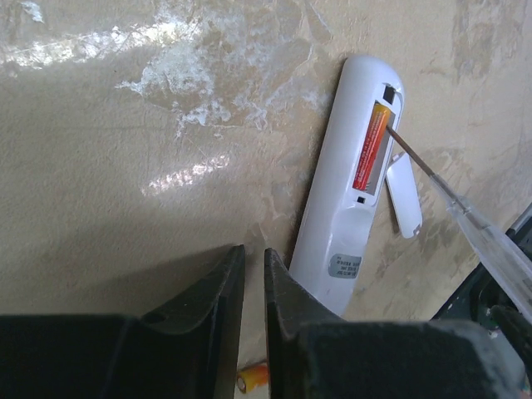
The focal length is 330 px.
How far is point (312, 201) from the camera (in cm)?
16.5
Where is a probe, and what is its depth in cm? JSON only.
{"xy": [485, 243], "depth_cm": 12.2}
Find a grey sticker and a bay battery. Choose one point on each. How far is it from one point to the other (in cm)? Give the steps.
Grey sticker: pixel (345, 264), depth ≈ 16.9 cm
Bay battery: pixel (371, 148), depth ≈ 16.3 cm
Offset across the image ≈ 6.1 cm
Depth offset = 16.9 − 16.3 = 0.6 cm
Straight-line distance = √(offset across the image² + depth offset²) = √(6.1² + 0.6²) = 6.1 cm
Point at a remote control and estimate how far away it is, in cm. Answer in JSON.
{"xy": [331, 199], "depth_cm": 16.0}
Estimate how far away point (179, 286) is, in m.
0.14
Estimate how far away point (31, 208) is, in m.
0.10
